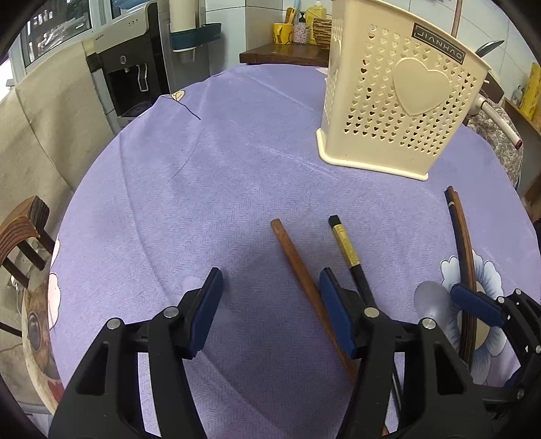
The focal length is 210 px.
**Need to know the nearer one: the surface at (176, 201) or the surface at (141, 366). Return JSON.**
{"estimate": "surface at (141, 366)"}

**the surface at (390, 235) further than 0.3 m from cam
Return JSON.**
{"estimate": false}

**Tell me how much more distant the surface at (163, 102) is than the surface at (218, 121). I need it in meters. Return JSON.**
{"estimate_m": 0.037}

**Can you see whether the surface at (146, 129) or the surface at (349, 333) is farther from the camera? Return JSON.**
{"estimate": "surface at (146, 129)"}

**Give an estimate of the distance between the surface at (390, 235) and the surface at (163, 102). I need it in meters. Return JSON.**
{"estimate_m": 0.350}

